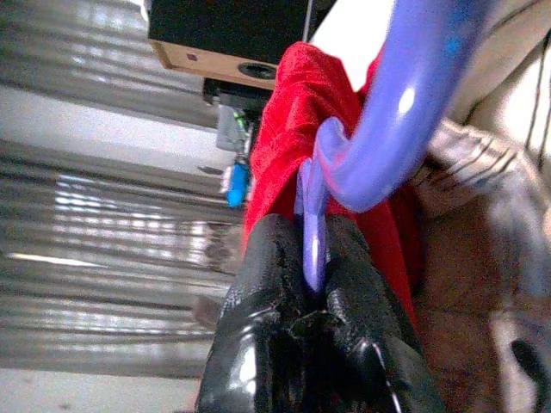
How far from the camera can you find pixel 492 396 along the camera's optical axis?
6.13 inches

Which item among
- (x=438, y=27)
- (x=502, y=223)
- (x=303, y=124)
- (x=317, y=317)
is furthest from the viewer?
(x=502, y=223)

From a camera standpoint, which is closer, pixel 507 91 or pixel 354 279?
pixel 354 279

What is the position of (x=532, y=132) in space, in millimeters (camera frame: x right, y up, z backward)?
(117, 33, -160)

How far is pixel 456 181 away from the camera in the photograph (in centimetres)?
18.2

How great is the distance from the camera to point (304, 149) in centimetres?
11.4

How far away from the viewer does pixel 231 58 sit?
787mm

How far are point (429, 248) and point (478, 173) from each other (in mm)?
64

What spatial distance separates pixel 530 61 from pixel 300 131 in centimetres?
12.6

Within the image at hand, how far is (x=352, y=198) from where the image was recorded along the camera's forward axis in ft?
0.17

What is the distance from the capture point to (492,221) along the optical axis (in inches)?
6.59

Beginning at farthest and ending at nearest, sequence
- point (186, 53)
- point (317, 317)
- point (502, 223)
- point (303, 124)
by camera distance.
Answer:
point (186, 53) > point (502, 223) > point (303, 124) > point (317, 317)

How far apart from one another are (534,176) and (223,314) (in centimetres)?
15.2

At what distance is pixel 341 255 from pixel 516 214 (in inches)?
4.91

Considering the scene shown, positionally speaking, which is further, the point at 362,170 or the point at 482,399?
the point at 482,399

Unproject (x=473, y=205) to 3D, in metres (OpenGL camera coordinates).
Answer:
(0.102, 0.000, -0.179)

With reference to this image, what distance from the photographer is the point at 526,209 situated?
15.0 cm

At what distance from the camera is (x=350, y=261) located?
0.222 feet

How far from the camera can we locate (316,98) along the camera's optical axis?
14.8 cm

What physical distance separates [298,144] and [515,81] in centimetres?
13.0

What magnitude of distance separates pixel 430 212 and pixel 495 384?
9.5cm

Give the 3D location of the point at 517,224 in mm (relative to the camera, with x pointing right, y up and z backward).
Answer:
(106, -9, -152)

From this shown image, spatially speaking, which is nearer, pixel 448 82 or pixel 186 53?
pixel 448 82
